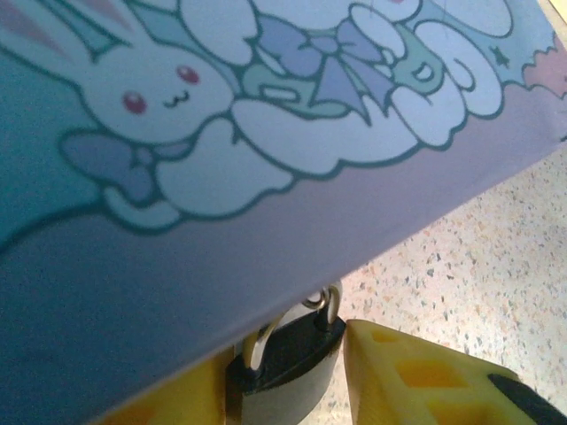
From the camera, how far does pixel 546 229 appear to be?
7.96 inches

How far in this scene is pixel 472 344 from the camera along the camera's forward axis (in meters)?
0.143

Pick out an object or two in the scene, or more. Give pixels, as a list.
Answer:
- silvery shackle (333, 304)

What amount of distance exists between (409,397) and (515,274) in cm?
15.2

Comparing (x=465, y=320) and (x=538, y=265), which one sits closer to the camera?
(x=465, y=320)

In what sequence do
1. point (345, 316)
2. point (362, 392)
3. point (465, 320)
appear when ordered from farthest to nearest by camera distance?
point (465, 320) > point (345, 316) > point (362, 392)

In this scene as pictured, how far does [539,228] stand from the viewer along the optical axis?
0.199 m

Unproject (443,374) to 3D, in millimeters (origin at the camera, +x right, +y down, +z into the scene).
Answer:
(31, 32, 66)

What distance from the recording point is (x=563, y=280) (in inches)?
7.58

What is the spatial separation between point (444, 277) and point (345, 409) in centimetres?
7.3

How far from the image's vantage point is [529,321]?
16.6 centimetres

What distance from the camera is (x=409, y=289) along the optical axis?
0.449 feet

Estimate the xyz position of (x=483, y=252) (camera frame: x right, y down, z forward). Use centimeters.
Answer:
(9.7, 2.0, 16.7)

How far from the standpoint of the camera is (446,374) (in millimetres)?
65

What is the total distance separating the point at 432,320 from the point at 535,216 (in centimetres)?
11.8

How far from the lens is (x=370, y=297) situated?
12.7 centimetres

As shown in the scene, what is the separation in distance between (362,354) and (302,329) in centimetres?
1.8

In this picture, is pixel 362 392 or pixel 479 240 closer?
pixel 362 392
